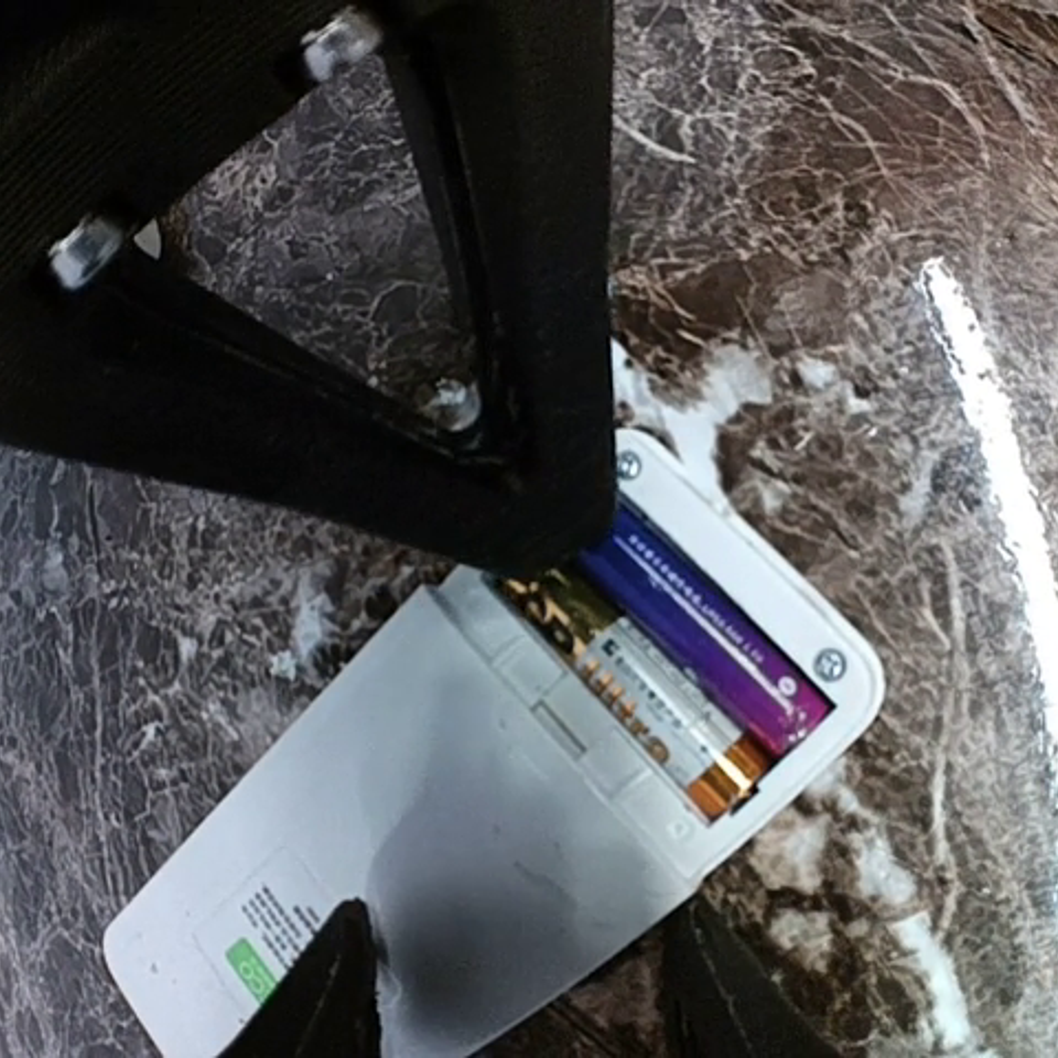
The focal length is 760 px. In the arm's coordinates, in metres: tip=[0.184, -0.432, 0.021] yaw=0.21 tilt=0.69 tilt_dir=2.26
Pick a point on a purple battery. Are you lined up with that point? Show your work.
Purple battery: at (640, 571)
Where the gripper would land if it went straight down: (524, 932)
Offset right in the image ≈ 0.017 m
Offset up in the image ≈ 0.047 m
Image right, in the arm's axes = (cos(yaw), sin(yaw)) = (cos(0.21), sin(0.21)) = (0.978, 0.208)
Image up, in the arm's axes = (-sin(yaw), cos(yaw)) = (-0.208, 0.978)
Move = offset right × image right + offset up × image up = 0.017 × (0.978, 0.208) + 0.047 × (-0.208, 0.978) = (0.007, 0.050) m
New position = tip + move = (0.184, -0.432) + (0.007, 0.050) = (0.191, -0.382) m
Distance to move = √(0.007² + 0.050²) = 0.050 m
Lined up (within 0.02 m)? 0.050 ≥ 0.02, so no
